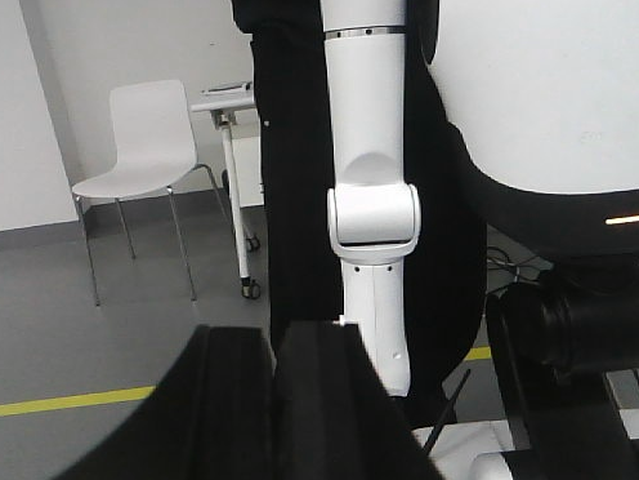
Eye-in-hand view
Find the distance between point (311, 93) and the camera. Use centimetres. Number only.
95
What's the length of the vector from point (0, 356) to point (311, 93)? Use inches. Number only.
79
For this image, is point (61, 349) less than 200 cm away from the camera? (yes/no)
no
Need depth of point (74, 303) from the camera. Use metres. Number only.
2.77
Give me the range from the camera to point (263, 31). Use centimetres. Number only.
97
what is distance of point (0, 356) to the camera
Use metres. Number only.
2.41
